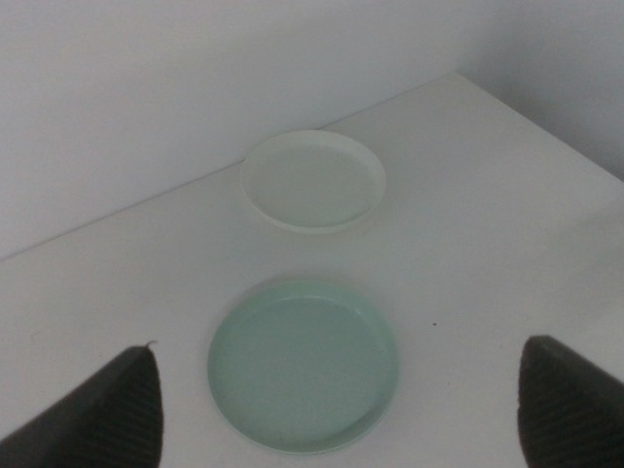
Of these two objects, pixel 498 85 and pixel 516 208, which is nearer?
pixel 516 208

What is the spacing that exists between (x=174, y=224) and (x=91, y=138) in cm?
13.5

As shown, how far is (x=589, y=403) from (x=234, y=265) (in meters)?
0.59

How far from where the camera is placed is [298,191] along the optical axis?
0.74m

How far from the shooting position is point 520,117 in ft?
2.78

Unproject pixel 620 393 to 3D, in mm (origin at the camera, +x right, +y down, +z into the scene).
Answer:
(48, 25, 90)

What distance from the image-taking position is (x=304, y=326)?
60.8 cm

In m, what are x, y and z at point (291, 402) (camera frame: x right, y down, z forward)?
(-0.019, 0.158, 0.552)

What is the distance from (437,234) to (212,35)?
1.115 feet

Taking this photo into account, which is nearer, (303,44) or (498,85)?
(303,44)

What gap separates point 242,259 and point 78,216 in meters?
0.20

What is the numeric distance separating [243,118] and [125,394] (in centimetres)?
67.0

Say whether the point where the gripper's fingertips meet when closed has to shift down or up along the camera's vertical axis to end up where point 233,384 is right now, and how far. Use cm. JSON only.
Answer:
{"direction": "down", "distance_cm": 11.5}

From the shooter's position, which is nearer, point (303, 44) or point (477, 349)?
point (477, 349)

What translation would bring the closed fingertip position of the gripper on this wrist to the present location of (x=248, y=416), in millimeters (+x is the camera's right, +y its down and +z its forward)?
(-64, 139, 424)

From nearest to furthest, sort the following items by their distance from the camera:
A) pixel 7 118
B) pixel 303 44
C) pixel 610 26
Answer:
1. pixel 7 118
2. pixel 303 44
3. pixel 610 26

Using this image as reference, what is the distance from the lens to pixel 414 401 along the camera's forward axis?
0.56 m

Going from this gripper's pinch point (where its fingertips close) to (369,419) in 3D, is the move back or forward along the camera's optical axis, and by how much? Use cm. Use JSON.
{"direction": "forward", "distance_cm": 41.3}

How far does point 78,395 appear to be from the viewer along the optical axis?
3.74 inches

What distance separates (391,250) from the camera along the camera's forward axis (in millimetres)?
683

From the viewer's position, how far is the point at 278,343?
1.949 feet

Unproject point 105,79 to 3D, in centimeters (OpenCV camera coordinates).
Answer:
(-20.8, -15.6, 60.3)

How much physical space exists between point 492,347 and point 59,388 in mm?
425

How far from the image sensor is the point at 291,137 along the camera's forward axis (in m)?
0.79

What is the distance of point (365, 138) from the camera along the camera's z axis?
0.82 meters

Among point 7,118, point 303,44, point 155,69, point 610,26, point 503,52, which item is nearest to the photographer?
point 7,118

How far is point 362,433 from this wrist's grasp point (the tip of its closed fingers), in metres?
0.43
